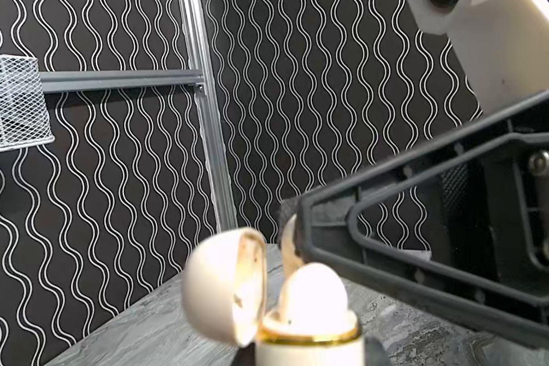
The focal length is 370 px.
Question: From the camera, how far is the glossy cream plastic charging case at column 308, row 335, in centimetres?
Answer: about 6.9 centimetres

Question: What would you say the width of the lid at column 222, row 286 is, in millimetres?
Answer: about 17 millimetres

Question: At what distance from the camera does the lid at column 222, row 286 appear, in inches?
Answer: about 2.8 inches

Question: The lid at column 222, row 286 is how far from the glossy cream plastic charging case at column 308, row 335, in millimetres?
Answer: about 18 millimetres

